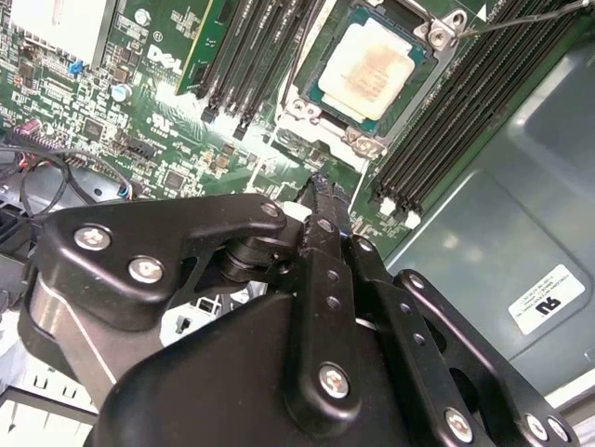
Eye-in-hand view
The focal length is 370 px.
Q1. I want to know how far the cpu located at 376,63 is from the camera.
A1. 20.1 cm

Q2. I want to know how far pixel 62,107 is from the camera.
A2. 22.7 cm

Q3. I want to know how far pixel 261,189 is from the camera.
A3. 25.3 cm

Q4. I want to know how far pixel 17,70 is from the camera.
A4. 21.6 cm

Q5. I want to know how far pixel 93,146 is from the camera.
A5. 24.1 cm

